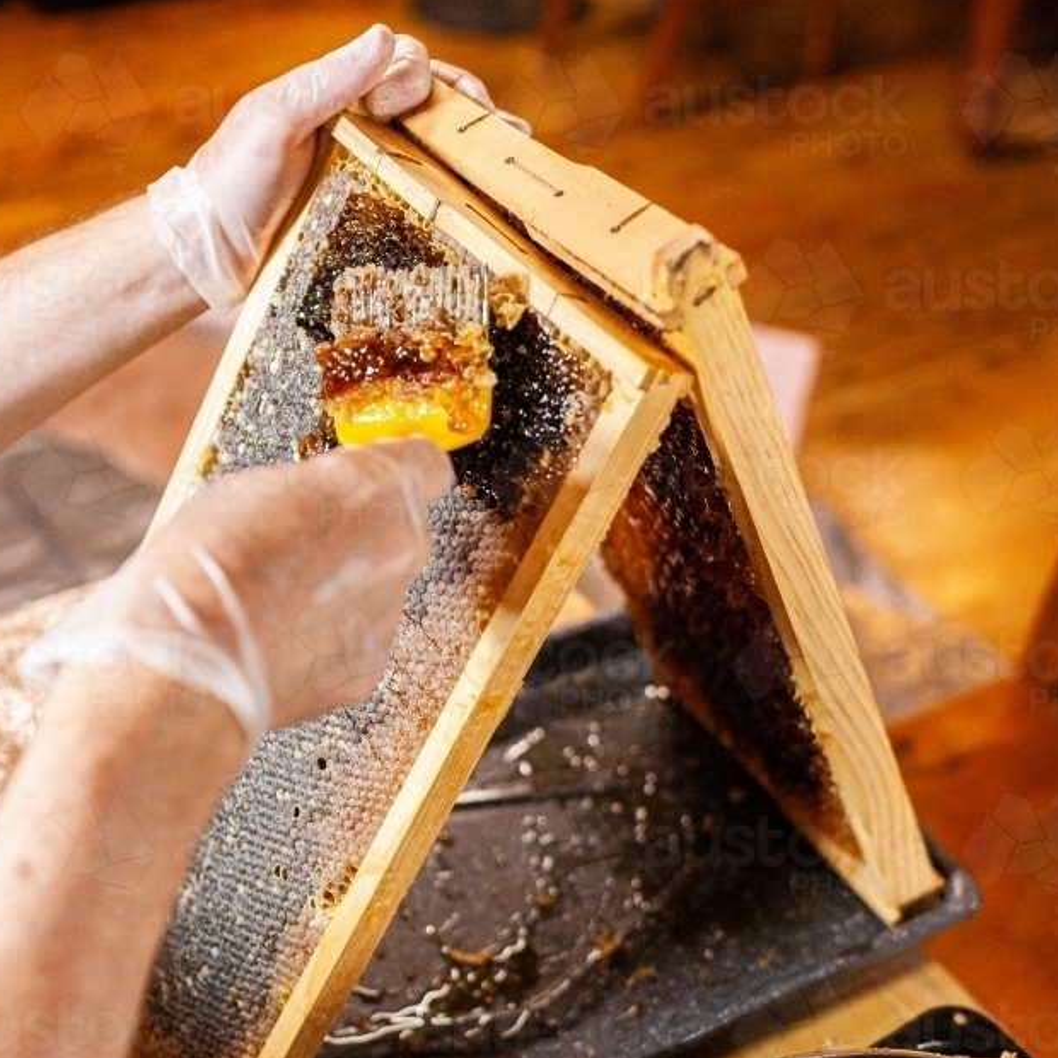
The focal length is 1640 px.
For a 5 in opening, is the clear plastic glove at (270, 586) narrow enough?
Yes
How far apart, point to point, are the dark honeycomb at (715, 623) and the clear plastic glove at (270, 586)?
Approximately 9.2 in
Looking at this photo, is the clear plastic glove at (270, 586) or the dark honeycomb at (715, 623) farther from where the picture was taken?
The dark honeycomb
